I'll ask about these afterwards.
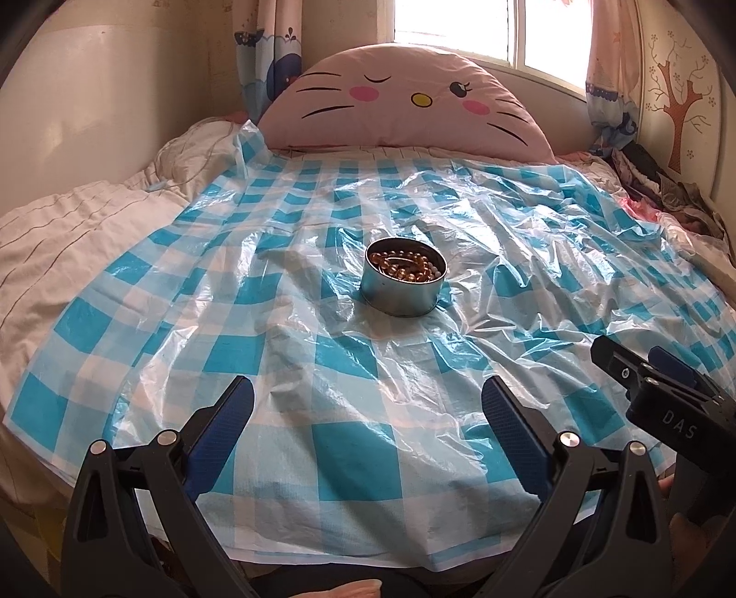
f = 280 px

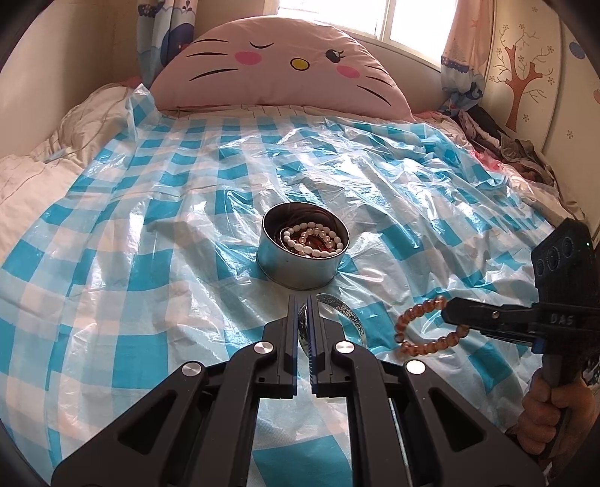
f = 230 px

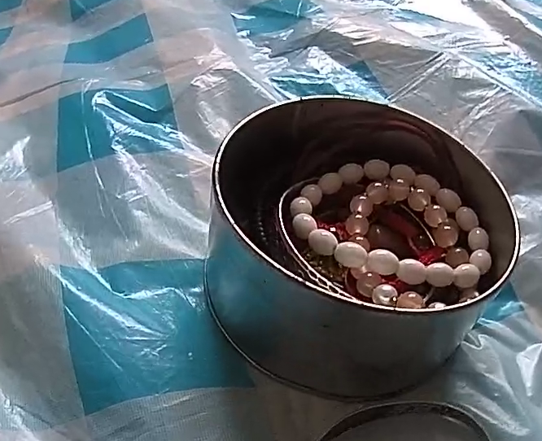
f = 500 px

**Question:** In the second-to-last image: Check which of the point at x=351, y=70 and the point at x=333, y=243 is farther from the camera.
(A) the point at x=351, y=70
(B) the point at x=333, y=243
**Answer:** (A)

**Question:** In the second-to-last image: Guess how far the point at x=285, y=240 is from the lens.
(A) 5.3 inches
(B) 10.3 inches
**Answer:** (B)

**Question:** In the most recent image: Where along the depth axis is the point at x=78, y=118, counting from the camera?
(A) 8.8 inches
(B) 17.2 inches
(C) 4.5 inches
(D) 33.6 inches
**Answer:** (A)

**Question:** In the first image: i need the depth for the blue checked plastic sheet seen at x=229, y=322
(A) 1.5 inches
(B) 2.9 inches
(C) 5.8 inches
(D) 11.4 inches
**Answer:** (D)

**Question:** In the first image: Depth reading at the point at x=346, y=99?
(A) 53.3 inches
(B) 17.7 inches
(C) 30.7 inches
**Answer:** (C)

